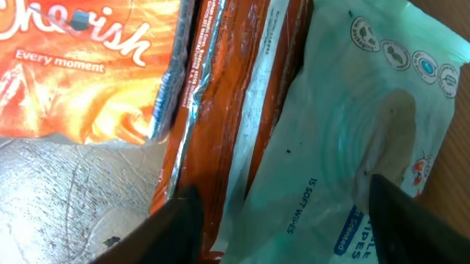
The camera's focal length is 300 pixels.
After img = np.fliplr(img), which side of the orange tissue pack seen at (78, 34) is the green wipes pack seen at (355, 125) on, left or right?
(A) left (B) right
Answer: (A)
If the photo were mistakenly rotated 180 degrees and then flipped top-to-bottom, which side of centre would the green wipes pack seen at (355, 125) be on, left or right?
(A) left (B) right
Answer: (A)
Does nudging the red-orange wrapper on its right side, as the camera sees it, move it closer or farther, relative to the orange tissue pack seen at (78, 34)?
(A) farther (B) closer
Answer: (B)
